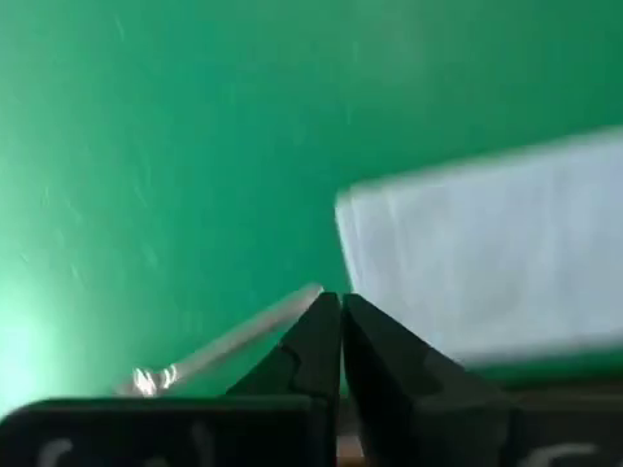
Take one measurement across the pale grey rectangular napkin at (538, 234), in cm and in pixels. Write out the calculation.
Real size: about 14.4 cm
Opposite edges: (521, 150), (562, 351)
Size in the image = sqrt((562 - 521)^2 + (351 - 150)^2) = 205 px
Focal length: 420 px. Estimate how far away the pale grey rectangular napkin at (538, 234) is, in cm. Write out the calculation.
Distance from the camera = focal length * real size / size in the image = 420 * 14.4 / 205 = 29.5 cm
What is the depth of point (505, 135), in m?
0.267
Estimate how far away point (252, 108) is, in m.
0.278
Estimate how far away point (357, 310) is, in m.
0.092
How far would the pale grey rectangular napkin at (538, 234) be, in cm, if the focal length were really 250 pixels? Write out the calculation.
Distance from the camera = focal length * real size / size in the image = 250 * 14.4 / 205 = 17.6 cm
